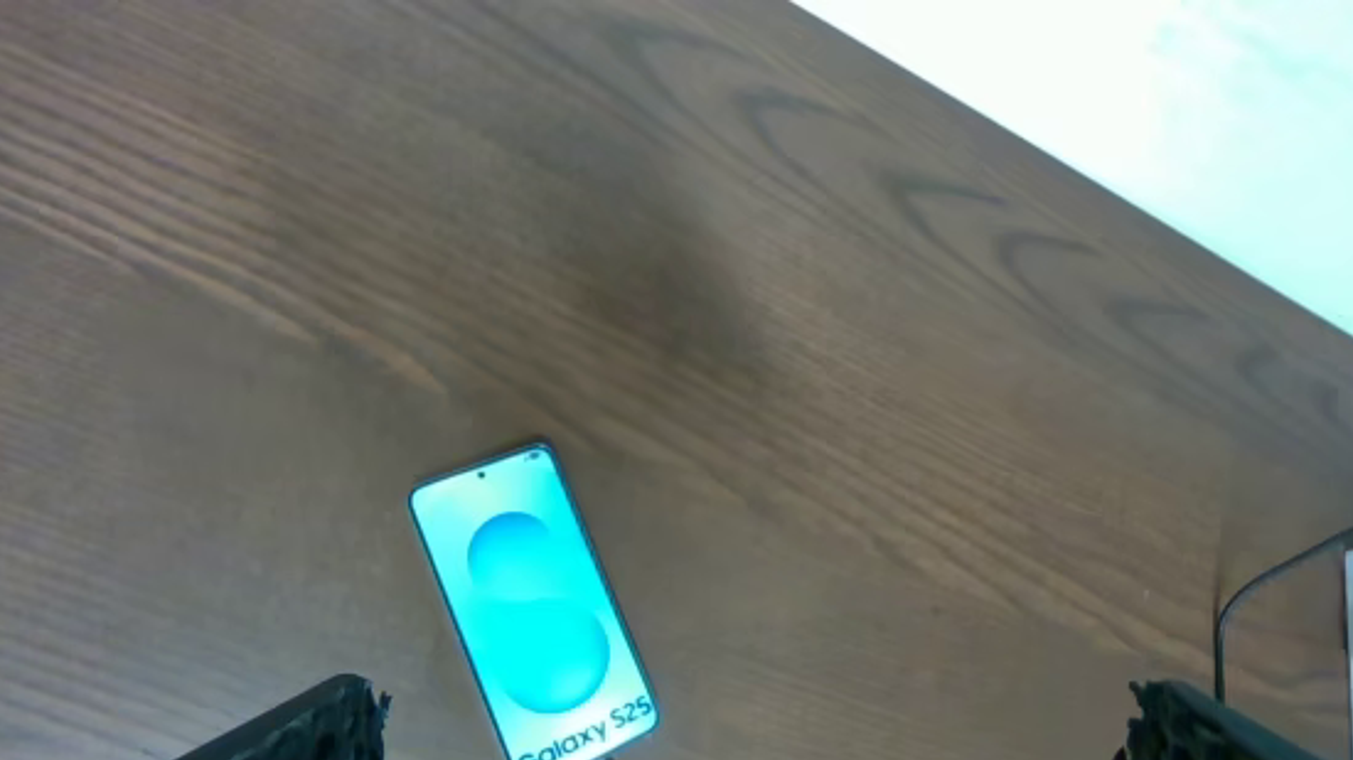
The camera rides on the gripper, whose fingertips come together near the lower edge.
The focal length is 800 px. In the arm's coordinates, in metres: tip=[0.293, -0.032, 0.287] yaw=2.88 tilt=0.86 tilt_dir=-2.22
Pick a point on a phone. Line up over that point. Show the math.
Phone: at (515, 564)
Spot straight below the gripper: (476, 710)
Offset right in the picture ≈ 0.008 m
Offset up in the picture ≈ 0.064 m
Picture right, in the arm's axes = (cos(yaw), sin(yaw)) = (cos(2.88), sin(2.88)) = (-0.966, 0.259)
Picture up, in the arm's axes = (-sin(yaw), cos(yaw)) = (-0.259, -0.966)
Move = offset right × picture right + offset up × picture up = 0.008 × (-0.966, 0.259) + 0.064 × (-0.259, -0.966) = (-0.024, -0.060) m
Goal = tip + move = (0.293, -0.032) + (-0.024, -0.060) = (0.269, -0.092) m
Length of the move = √((-0.024)² + (-0.060)²) = 0.065 m
Lined up before moving (within 0.02 m)? 0.065 ≥ 0.02, so no
